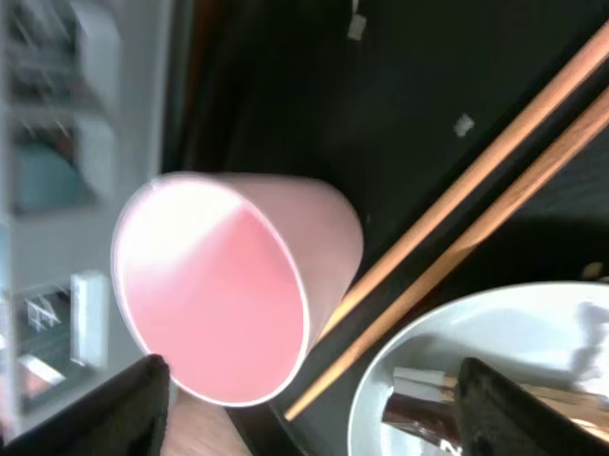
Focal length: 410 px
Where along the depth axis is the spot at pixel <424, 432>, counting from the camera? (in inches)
6.5 inches
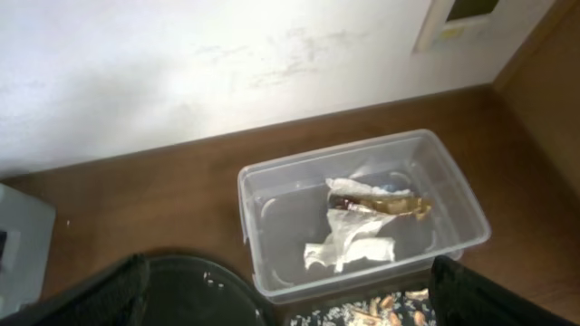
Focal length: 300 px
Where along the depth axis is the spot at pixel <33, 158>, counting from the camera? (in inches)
21.1 inches
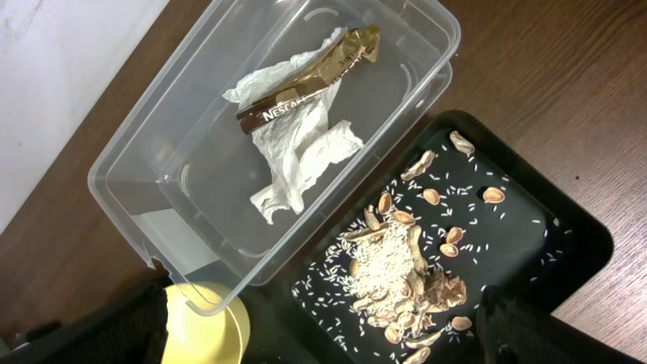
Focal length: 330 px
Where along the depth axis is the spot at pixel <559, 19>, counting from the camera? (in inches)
12.2 inches
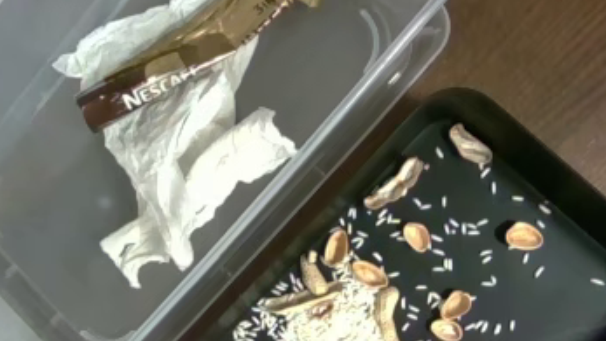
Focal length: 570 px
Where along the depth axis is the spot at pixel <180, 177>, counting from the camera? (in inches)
12.7 inches
